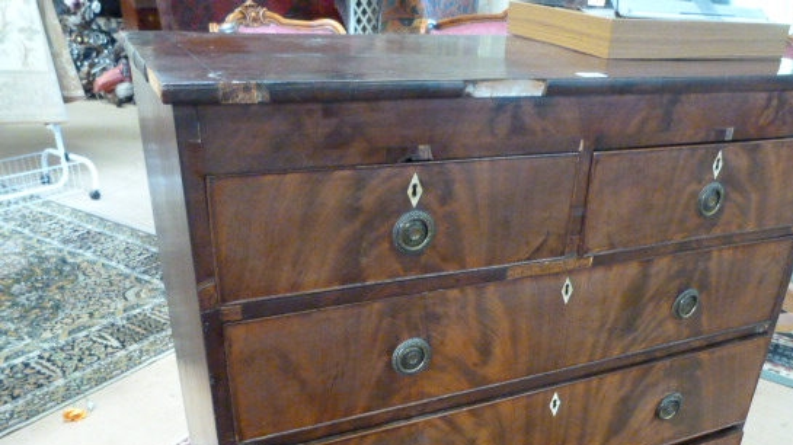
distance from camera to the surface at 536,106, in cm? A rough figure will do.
146 cm
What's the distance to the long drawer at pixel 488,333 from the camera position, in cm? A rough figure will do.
162 cm
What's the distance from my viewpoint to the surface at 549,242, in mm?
1588 mm
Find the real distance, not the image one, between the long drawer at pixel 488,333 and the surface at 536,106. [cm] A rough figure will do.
37 cm
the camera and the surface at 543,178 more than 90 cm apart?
Yes
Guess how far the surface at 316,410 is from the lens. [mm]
1524 mm
